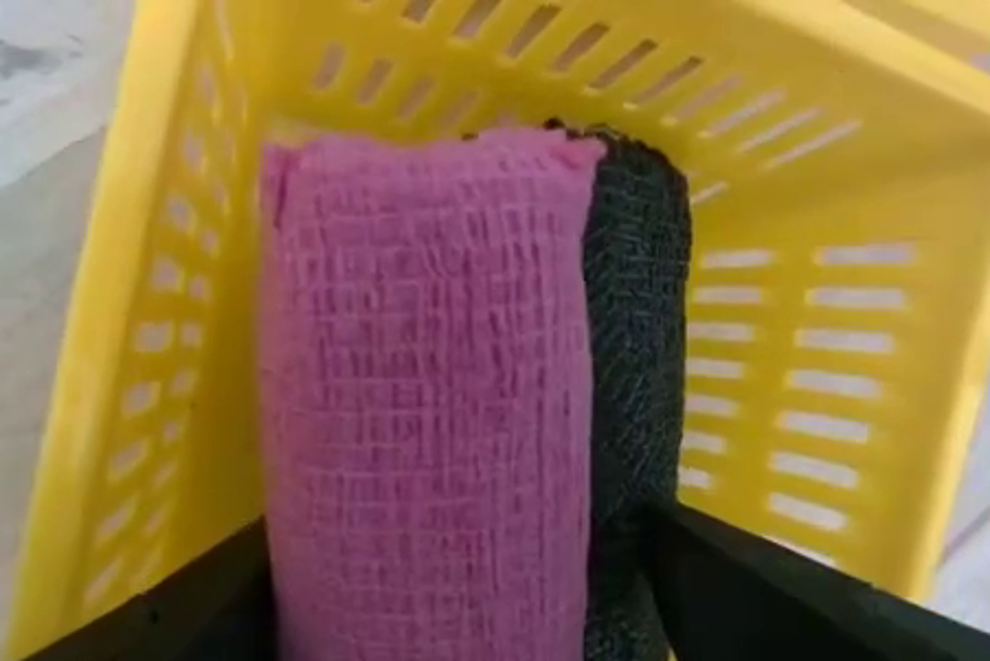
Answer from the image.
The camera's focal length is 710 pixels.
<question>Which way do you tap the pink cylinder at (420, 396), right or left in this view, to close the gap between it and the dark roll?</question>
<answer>right</answer>
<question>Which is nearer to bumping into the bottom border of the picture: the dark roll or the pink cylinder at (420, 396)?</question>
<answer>the dark roll</answer>
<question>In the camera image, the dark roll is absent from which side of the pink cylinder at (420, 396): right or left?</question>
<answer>left</answer>
